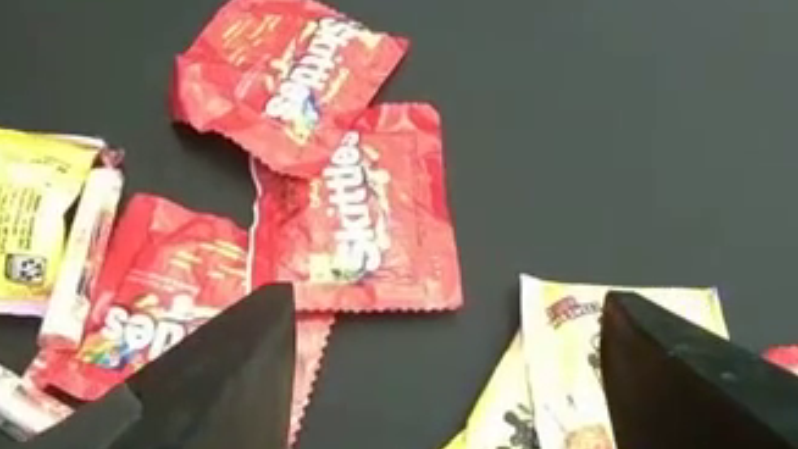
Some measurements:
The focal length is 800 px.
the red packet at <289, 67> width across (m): 0.070
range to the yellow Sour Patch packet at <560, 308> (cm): 26.7
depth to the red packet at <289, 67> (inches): 11.9
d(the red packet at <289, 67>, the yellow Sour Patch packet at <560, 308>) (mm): 133
